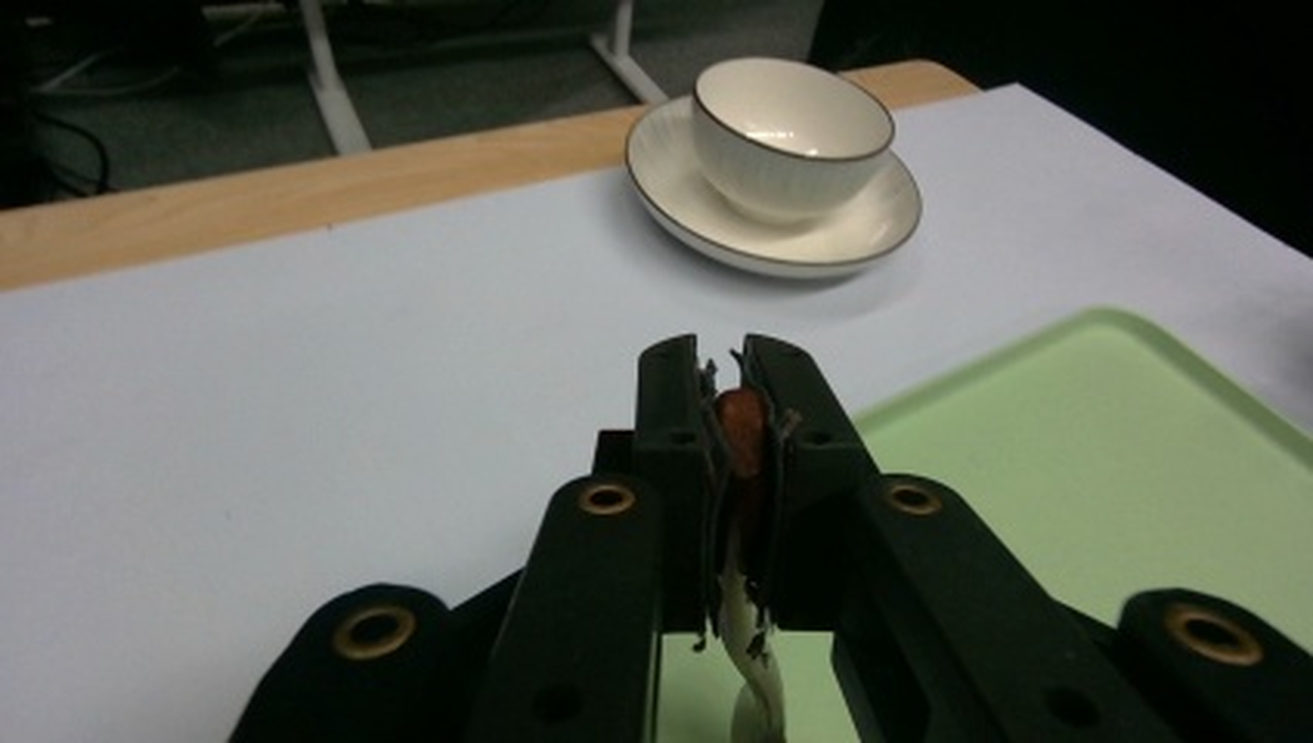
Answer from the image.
the white bowl at (791, 128) grip opening: 4.4 inches
measured depth of the green tray at (1131, 472): 12.8 inches
the white bowl at (791, 128) camera range: 16.6 inches
